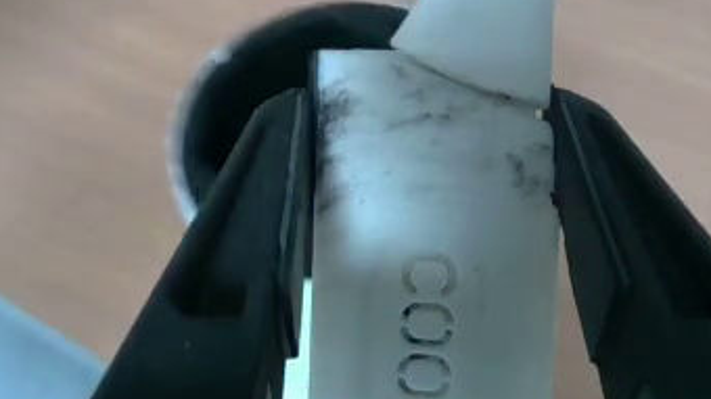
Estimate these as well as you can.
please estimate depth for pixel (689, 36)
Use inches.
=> It's 22.2 in away.
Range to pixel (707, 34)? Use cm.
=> Its depth is about 57.0 cm.
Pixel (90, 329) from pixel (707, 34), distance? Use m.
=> Straight line: 0.544 m.
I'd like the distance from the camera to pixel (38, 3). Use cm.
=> 66.7 cm from the camera.
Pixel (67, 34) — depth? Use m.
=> Its depth is about 0.638 m.
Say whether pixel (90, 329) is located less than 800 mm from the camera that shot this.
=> yes
